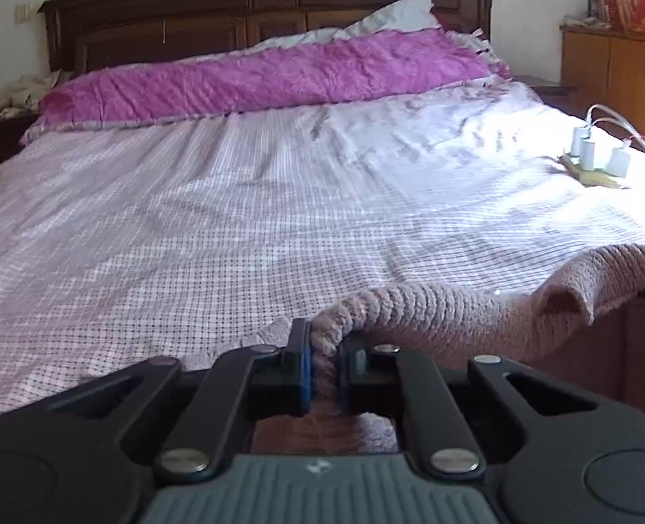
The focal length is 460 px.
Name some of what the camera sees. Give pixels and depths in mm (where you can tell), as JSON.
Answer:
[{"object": "bed", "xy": [163, 216], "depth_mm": 644}, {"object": "pink knitted garment", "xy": [487, 310]}, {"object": "magenta pillow", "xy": [263, 81], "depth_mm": 1390}, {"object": "power strip", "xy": [598, 177], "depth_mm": 760}]

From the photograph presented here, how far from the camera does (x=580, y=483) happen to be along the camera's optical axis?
0.182ft

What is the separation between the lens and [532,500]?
5.5 centimetres

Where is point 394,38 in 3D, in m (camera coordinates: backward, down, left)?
(-1.677, -0.882, -0.289)

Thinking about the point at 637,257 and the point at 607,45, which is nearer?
the point at 637,257

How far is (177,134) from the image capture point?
1165mm

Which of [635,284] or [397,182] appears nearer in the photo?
[635,284]

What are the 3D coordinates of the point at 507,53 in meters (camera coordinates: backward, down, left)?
(-2.098, -1.067, -0.972)

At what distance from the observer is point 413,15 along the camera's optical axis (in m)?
1.79

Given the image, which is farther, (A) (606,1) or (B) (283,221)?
(A) (606,1)

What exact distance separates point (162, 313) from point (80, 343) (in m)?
0.08

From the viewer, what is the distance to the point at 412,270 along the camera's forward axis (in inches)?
18.70

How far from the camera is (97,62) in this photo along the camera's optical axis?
170.3 cm

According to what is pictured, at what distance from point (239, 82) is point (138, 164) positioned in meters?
0.58

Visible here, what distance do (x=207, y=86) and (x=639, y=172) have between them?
1221 millimetres

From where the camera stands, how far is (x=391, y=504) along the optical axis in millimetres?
58

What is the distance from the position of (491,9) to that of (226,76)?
145.2 cm

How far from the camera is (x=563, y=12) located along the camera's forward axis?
2030 millimetres
